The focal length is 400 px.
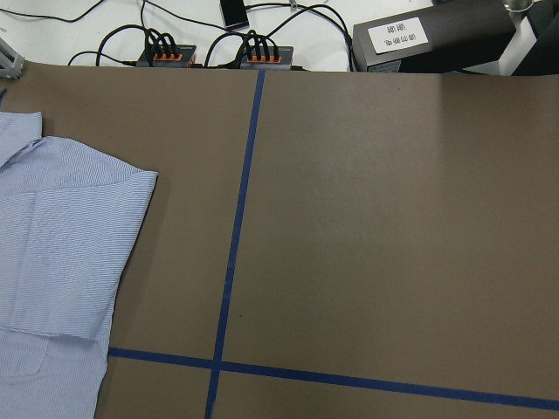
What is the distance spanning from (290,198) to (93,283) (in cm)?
26.1

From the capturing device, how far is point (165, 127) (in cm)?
56.9

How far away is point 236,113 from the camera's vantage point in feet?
1.85

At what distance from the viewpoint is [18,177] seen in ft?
1.87

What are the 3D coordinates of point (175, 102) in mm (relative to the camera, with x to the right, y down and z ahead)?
(-150, -152, 580)

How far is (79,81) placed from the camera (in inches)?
23.94

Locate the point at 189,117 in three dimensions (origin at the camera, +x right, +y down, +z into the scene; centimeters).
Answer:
(-12.8, -12.8, 57.0)

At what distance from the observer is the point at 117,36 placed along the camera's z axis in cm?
76.2

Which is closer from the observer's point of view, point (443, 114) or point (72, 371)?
point (72, 371)

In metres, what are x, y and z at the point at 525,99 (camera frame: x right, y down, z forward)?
(0.319, -0.141, 0.524)

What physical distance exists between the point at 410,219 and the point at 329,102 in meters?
0.19

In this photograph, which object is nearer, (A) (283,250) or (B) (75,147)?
(A) (283,250)

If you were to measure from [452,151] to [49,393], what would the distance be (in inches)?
22.48

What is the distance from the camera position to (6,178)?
571 millimetres

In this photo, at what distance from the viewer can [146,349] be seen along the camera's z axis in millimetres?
478

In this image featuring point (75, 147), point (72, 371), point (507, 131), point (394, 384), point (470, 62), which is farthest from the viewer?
point (470, 62)

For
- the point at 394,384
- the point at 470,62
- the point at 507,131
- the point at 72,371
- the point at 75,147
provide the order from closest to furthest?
the point at 394,384 < the point at 72,371 < the point at 507,131 < the point at 75,147 < the point at 470,62

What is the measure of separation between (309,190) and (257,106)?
0.15m

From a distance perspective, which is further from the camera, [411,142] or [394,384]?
[411,142]

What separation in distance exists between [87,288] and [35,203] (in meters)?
0.16

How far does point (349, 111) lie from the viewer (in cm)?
54.6

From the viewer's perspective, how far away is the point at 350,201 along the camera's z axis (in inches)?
19.98

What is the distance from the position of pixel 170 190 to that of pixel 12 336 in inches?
10.30
